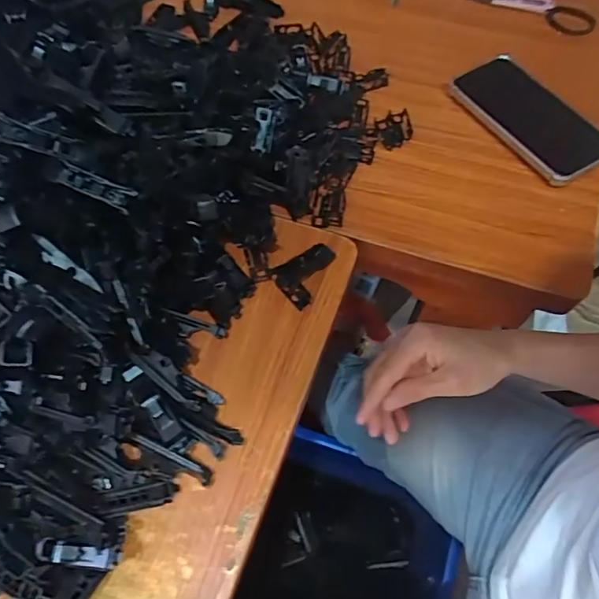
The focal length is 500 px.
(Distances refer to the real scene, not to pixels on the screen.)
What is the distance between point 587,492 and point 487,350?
5.37 inches

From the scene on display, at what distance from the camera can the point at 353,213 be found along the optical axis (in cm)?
48.7

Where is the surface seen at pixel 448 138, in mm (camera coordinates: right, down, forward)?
(152, -165, 527)

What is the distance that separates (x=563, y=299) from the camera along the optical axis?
451mm

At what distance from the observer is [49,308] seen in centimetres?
32.8

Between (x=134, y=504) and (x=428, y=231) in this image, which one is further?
(x=428, y=231)

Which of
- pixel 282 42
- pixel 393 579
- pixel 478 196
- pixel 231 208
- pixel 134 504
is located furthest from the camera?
pixel 393 579

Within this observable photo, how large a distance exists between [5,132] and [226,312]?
8.41 inches

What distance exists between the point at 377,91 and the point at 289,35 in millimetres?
122

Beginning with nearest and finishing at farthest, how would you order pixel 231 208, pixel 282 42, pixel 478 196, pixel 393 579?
pixel 231 208 → pixel 478 196 → pixel 282 42 → pixel 393 579

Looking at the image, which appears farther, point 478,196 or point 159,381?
point 478,196

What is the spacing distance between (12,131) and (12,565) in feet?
0.97

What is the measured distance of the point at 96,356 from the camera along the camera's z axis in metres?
0.34

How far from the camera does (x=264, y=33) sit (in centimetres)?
59.8

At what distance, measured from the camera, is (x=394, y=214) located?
0.49 metres

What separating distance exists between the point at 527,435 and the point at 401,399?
0.19m

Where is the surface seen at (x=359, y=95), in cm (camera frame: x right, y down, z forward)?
(6.4, -22.1, 55.2)

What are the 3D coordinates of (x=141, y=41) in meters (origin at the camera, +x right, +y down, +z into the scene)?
(-0.176, -0.286, 0.553)

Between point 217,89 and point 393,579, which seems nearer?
point 217,89

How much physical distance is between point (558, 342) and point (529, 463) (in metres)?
0.15

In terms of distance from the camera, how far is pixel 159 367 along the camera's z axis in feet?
1.24

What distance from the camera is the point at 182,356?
38.7 cm

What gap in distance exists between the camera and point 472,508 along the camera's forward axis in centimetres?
49.6
